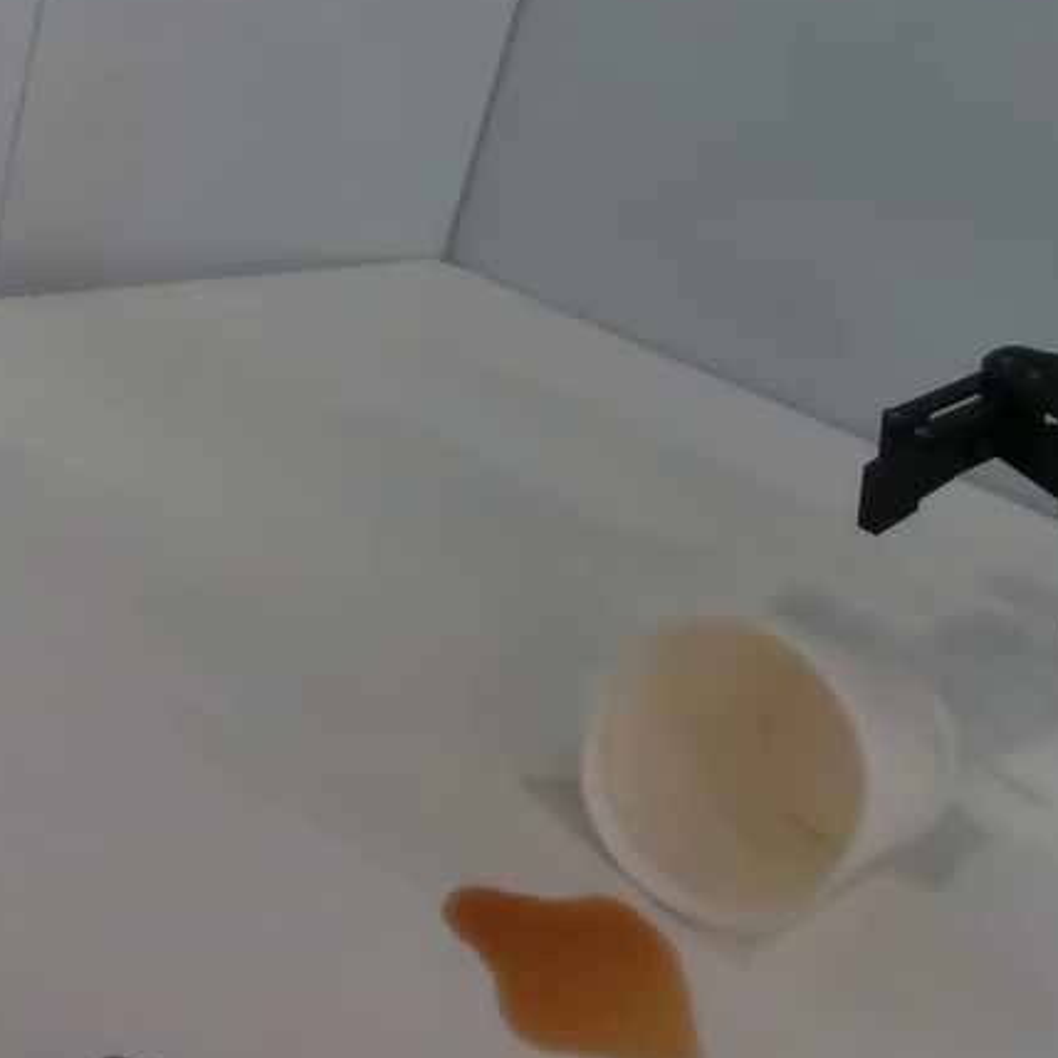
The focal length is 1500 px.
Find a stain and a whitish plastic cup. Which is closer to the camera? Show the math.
Stain: at (594, 985), depth ≈ 32.5 cm
Whitish plastic cup: at (757, 760), depth ≈ 39.0 cm
Depths: 32.5 < 39.0
Closer to the camera: stain
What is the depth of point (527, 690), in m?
0.444
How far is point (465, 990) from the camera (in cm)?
31.0
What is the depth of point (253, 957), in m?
0.299
